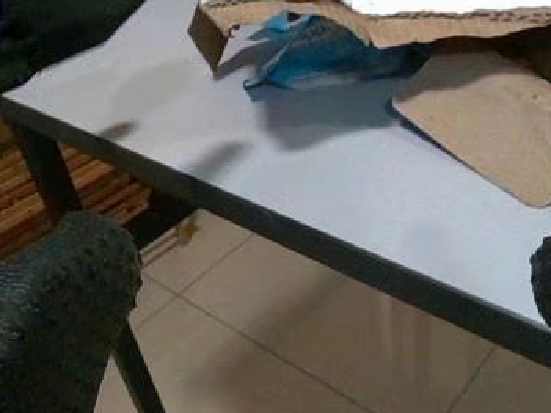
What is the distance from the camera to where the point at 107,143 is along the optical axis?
30.0 centimetres

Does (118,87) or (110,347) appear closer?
(110,347)

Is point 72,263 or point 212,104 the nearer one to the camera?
point 72,263

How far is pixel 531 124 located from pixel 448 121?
32 millimetres

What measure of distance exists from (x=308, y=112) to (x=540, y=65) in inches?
3.99

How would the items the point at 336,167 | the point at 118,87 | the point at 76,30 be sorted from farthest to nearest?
the point at 118,87 > the point at 336,167 > the point at 76,30

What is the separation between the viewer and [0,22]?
0.170 m

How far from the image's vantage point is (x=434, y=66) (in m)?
0.258

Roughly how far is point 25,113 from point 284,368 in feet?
2.413

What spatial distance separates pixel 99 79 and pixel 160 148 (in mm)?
94

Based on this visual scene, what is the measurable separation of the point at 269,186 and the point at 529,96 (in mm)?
104

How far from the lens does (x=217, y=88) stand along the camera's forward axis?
12.66 inches

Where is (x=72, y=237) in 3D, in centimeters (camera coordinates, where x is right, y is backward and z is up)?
(-2.7, -8.7, -0.4)

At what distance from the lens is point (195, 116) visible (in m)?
0.302

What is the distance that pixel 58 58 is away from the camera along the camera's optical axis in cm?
18.8

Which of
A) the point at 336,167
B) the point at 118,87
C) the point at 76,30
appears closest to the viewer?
the point at 76,30

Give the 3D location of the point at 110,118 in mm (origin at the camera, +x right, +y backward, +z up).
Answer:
(-81, -314, 43)

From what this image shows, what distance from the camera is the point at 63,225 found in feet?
0.298

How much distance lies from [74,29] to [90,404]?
0.131 metres

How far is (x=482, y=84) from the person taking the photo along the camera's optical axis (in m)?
0.244

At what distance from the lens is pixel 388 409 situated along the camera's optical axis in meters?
0.915

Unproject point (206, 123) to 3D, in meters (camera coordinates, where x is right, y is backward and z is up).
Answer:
(-0.032, -0.296, 0.039)

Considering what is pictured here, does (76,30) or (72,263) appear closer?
(72,263)
